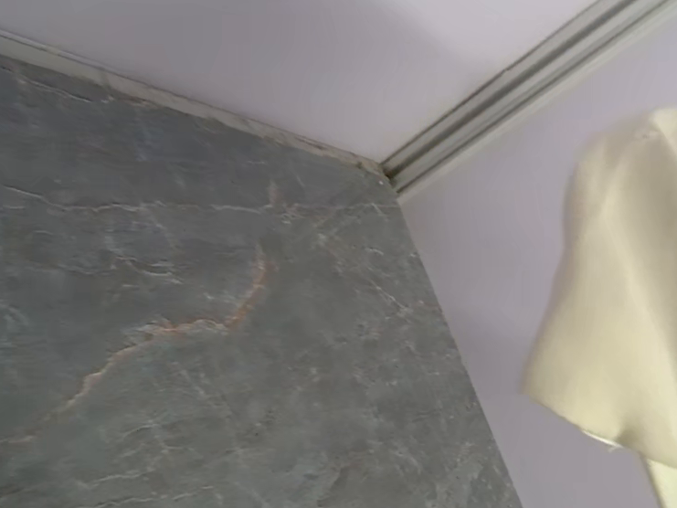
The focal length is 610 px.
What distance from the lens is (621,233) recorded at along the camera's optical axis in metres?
0.175

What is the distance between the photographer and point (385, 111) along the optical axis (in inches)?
24.61

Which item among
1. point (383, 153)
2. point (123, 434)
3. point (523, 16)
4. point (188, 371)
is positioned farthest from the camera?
point (383, 153)

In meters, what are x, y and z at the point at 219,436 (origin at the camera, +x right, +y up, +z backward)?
(-0.061, -0.096, -0.368)

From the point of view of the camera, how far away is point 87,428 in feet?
1.064

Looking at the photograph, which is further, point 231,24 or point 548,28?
point 548,28

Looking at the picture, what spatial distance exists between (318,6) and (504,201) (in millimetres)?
261

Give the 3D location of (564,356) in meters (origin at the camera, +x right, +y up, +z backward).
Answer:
(0.067, -0.028, -0.173)

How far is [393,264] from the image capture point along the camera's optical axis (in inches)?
23.39

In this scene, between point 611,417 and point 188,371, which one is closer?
point 611,417

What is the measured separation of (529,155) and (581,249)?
0.471 meters

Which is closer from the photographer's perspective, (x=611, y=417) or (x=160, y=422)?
(x=611, y=417)

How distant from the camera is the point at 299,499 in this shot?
1.255 ft

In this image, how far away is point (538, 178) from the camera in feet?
2.014

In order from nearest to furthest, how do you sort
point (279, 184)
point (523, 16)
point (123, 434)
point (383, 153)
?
point (123, 434) → point (279, 184) → point (523, 16) → point (383, 153)

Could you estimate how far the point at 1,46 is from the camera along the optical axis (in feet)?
1.335

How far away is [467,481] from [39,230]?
0.345 metres

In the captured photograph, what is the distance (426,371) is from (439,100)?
0.855 ft

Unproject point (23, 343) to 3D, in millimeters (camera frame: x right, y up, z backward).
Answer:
(-133, -40, -326)

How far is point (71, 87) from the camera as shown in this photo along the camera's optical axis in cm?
42.6

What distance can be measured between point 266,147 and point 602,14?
1.091ft

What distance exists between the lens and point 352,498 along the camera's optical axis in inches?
16.15

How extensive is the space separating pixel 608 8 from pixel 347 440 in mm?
441
